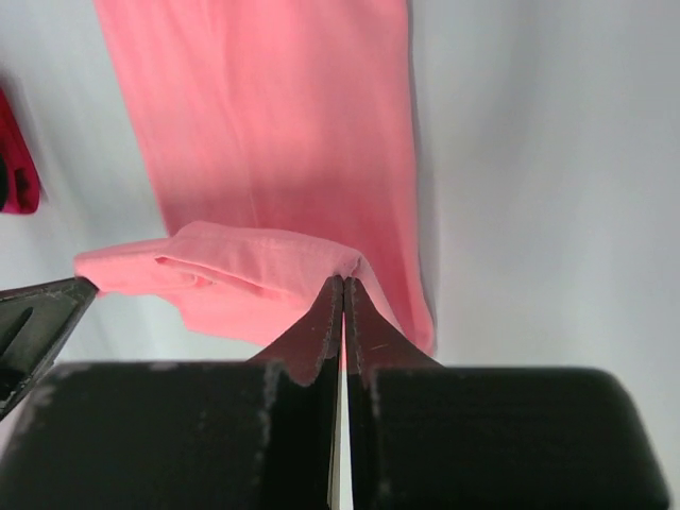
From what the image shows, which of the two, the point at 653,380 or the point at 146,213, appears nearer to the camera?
the point at 653,380

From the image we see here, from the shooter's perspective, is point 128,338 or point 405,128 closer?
point 405,128

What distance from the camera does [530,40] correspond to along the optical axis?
17.7cm

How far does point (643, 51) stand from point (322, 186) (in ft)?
0.537

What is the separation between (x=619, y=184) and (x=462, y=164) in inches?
2.78

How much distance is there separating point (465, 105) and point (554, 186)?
2.27 inches

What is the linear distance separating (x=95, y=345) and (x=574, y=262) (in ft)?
1.631

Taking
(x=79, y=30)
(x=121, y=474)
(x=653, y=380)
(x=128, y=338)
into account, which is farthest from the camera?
(x=128, y=338)

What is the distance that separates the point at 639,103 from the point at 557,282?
8.7 cm

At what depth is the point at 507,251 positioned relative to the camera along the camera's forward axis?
0.212 meters

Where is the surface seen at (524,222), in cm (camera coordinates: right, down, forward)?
(9.1, -2.0, 20.3)

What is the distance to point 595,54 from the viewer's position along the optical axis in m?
0.168

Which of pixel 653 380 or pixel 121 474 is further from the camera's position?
pixel 653 380

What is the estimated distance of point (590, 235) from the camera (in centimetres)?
19.1

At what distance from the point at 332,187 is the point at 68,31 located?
0.268 meters

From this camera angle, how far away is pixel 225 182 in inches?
11.17

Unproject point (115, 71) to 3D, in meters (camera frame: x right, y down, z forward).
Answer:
(-0.175, -0.148, 0.309)

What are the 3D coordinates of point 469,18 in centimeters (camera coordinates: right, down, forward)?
(5.9, -11.4, 18.6)

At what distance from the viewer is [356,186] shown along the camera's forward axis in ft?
0.772

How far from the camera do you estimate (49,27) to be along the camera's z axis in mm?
330

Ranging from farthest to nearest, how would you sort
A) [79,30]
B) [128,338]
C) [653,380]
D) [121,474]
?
[128,338] > [79,30] > [653,380] > [121,474]

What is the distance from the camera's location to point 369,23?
0.202 m

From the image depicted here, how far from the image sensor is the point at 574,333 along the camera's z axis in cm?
20.9
